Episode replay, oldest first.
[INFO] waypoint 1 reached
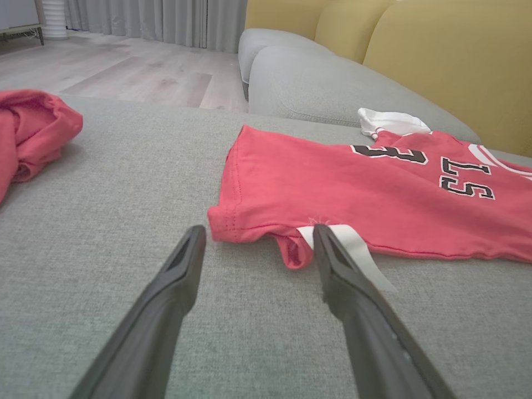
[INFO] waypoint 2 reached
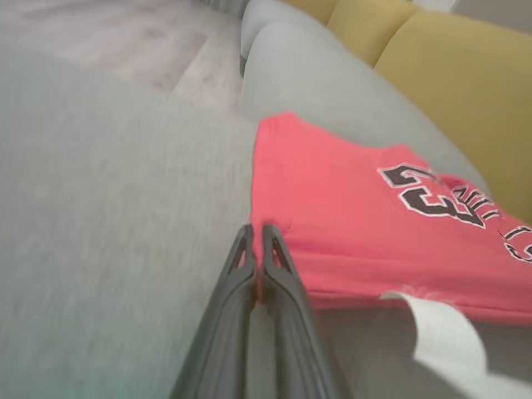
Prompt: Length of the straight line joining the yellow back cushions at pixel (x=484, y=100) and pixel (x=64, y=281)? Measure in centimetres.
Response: 100.7

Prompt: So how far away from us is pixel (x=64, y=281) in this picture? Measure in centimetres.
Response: 9.8

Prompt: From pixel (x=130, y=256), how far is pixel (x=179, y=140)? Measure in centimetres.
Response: 10.9

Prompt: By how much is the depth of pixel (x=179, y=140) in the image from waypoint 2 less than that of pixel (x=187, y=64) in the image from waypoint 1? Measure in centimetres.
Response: 216.2

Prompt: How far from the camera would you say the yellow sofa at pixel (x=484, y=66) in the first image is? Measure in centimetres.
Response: 77.2

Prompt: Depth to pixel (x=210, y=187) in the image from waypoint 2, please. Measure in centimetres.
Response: 16.9

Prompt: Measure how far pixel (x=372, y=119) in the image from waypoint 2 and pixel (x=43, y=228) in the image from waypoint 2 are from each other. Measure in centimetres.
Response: 56.5

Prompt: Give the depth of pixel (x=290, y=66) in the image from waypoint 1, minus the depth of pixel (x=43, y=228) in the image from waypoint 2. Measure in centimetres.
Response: 81.6

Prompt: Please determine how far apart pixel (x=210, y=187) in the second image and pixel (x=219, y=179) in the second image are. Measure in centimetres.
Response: 1.2

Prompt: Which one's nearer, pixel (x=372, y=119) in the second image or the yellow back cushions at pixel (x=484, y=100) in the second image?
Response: pixel (x=372, y=119) in the second image

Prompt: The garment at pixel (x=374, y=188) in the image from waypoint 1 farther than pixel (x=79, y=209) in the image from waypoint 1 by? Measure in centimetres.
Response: 5.3

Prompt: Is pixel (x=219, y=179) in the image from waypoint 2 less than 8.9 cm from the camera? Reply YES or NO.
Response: NO

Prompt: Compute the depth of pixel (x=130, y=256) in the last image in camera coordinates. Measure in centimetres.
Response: 11.5

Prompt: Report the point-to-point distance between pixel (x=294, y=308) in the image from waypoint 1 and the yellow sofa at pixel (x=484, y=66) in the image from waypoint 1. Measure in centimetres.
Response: 97.1

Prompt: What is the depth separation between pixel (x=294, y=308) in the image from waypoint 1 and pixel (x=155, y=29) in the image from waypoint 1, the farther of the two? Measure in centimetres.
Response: 295.0

